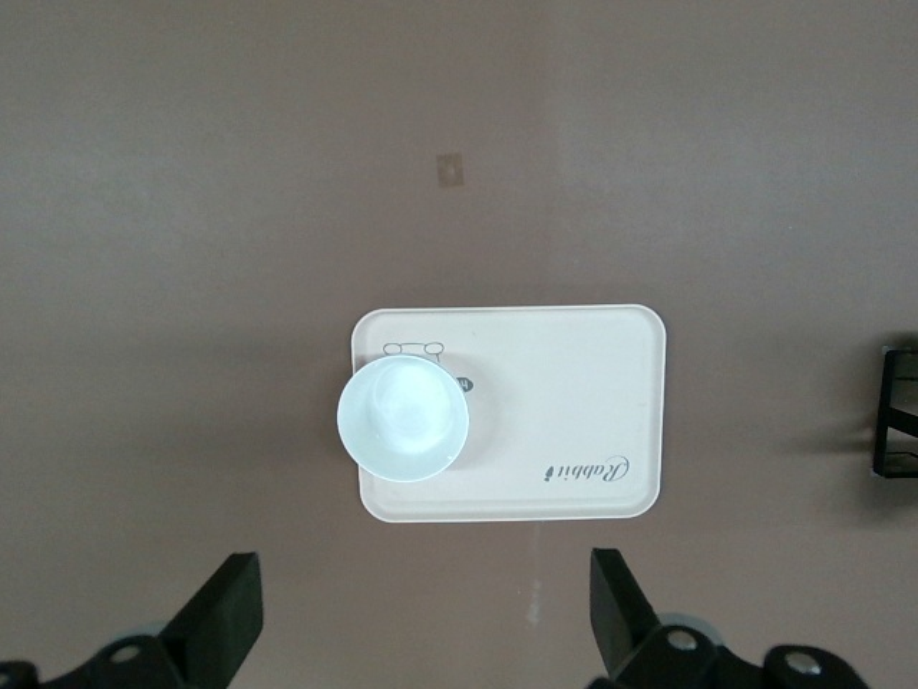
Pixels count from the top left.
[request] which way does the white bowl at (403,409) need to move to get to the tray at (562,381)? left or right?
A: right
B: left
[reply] A
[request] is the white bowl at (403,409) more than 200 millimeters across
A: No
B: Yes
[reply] A
